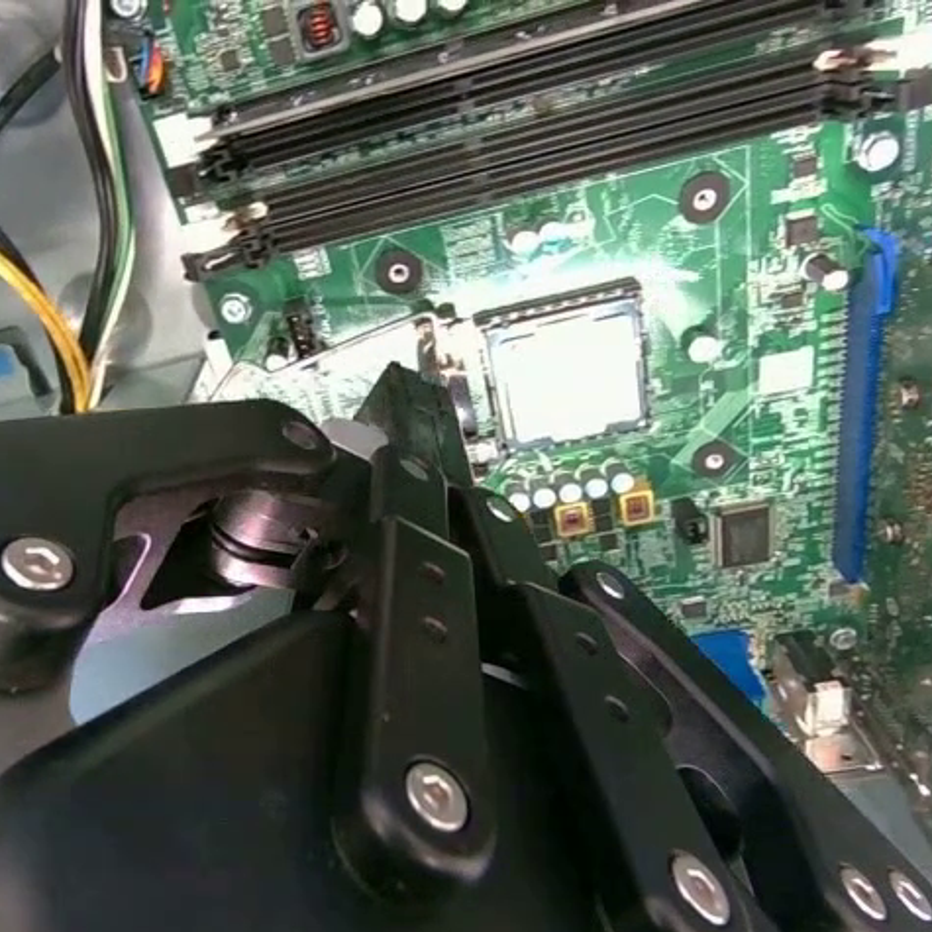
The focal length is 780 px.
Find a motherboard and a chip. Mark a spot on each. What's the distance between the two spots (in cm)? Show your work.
Motherboard: pixel (648, 226), depth ≈ 19.0 cm
Chip: pixel (742, 534), depth ≈ 23.4 cm
Gap in the image plane ≈ 9.2 cm
Depth gap = 23.4 - 19.0 = 4.4 cm
Distance = sqrt(gap in the image plane^2 + depth gap^2) = sqrt(9.2^2 + 4.4^2) = 10.2 cm
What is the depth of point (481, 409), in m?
0.21
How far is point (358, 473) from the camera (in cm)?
12.2
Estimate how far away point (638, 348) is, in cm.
20.2
